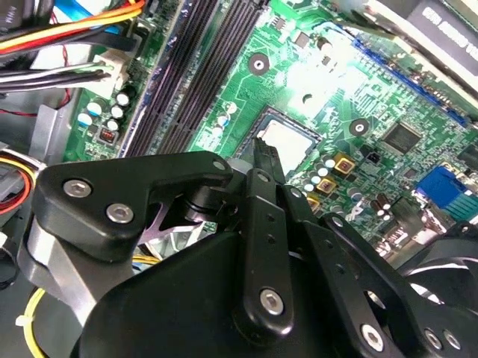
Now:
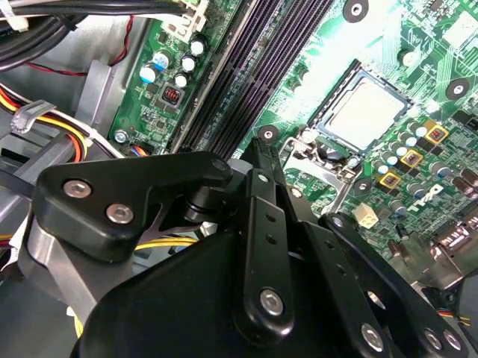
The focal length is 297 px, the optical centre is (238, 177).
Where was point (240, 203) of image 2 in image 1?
on the gripper
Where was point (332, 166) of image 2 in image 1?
hidden
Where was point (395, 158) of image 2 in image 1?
[311, 185]
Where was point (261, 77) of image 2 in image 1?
[182, 121]
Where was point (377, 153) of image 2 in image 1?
[298, 180]
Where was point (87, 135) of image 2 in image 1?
[36, 169]
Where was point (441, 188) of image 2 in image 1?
[361, 209]
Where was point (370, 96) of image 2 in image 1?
[280, 134]
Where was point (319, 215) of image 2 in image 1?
hidden
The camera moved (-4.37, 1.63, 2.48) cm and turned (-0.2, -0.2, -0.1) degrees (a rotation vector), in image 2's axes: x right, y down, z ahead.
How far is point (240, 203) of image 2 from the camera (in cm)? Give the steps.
In image 1: it moves with the camera, so can't triangulate
Depth by eye ≈ 10.7 cm
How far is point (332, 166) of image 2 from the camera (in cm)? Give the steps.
In image 1: hidden, so can't triangulate
Depth by eye ≈ 18.2 cm
